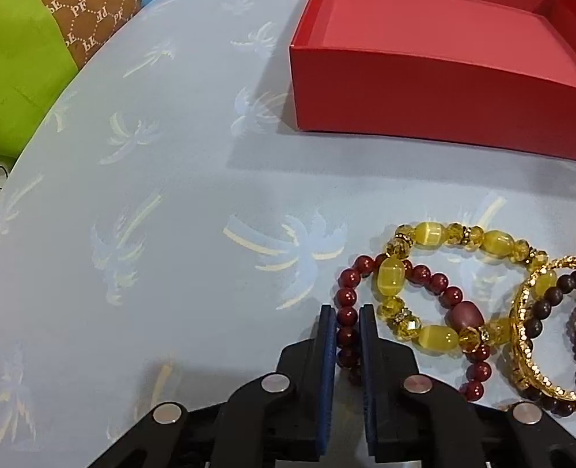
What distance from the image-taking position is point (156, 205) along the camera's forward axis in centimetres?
16.4

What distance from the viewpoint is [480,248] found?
0.135 metres

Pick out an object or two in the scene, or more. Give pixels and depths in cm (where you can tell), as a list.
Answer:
- pale blue table [144,217]: 16.1 cm
- yellow bead bracelet [429,233]
- red box [491,102]: 13.5 cm
- dark red bead bracelet [412,275]

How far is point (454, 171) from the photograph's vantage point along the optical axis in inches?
6.16

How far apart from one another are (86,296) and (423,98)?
0.178 m

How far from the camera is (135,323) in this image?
0.444 feet

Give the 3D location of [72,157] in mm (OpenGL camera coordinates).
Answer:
(-140, 46, -193)

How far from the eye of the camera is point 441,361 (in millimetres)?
115

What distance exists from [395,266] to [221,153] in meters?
0.104

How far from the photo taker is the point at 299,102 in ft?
0.525

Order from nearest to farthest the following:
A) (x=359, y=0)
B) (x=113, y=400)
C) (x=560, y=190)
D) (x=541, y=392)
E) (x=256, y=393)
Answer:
(x=256, y=393)
(x=541, y=392)
(x=113, y=400)
(x=560, y=190)
(x=359, y=0)

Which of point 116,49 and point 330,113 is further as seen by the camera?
point 116,49

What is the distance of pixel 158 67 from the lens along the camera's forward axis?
9.17 inches

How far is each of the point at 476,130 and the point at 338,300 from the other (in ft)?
0.353

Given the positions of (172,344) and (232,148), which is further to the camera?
(232,148)

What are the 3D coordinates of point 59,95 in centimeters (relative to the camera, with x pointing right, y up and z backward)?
(-20.9, 11.7, -25.0)

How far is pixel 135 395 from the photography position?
12.0 cm

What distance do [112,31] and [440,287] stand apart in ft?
1.238
